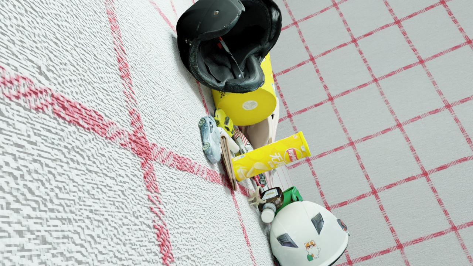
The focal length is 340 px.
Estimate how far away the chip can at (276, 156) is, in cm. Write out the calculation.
Edge pixels: (233, 169), (307, 142)
Physical size across the view ≈ 21.3 cm
Apparent size = √((307 − 233)² + (169 − 142)²) = 79 px
Depth = focal length × physical size / apparent size = 340 × 21.3 / 79 = 91.7 cm
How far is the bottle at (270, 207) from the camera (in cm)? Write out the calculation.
Edge pixels: (280, 188), (261, 219)
Physical size across the view ≈ 11.3 cm
Apparent size = √((280 − 261)² + (219 − 188)²) = 36 px
Depth = focal length × physical size / apparent size = 340 × 11.3 / 36 = 106.7 cm
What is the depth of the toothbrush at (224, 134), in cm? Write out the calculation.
Edge pixels: (205, 118), (235, 153)
Physical size across the view ≈ 12.4 cm
Apparent size = √((235 − 205)² + (153 − 118)²) = 46 px
Depth = focal length × physical size / apparent size = 340 × 12.4 / 46 = 91.7 cm
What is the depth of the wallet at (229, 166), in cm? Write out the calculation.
Edge pixels: (223, 135), (233, 190)
Physical size across the view ≈ 13.6 cm
Apparent size = √((233 − 223)² + (190 − 135)²) = 56 px
Depth = focal length × physical size / apparent size = 340 × 13.6 / 56 = 82.6 cm
